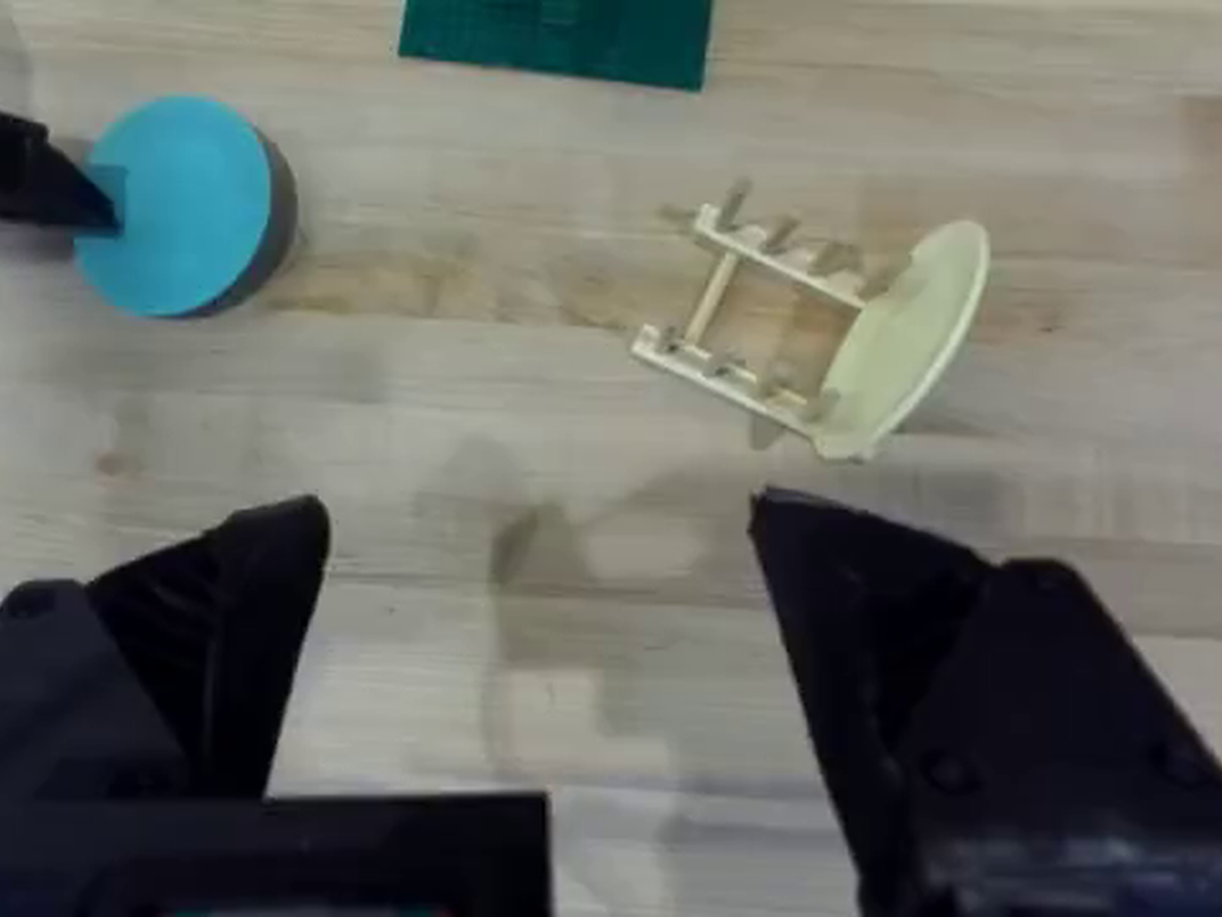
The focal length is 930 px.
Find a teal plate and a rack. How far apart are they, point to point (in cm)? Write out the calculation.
Teal plate: at (187, 207), depth ≈ 46.7 cm
Rack: at (752, 322), depth ≈ 46.8 cm
Offset in the image plane ≈ 28.9 cm
Depth offset = 46.8 − 46.7 = 0.1 cm
Distance = √(offset in the image plane² + depth offset²) = √(28.9² + 0.1²) = 28.9 cm
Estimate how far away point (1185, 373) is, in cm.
45.7
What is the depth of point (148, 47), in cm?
50.0
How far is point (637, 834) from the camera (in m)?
0.44
